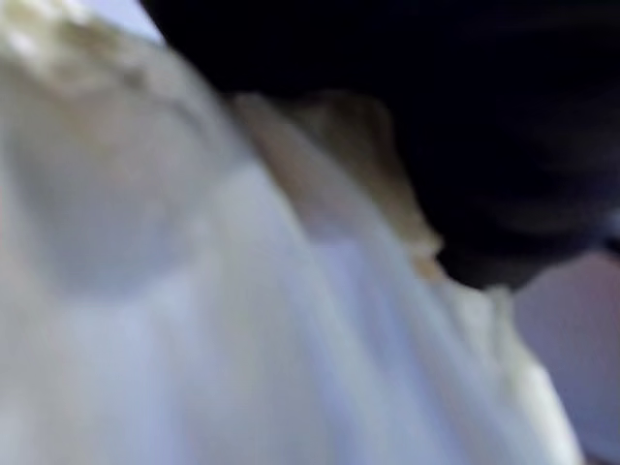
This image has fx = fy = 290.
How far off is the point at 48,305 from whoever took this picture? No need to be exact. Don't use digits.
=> eleven centimetres
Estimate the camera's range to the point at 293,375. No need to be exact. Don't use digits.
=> twelve centimetres
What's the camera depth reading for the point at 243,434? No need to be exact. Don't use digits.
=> ten centimetres
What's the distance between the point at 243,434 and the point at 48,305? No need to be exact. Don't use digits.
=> nine centimetres
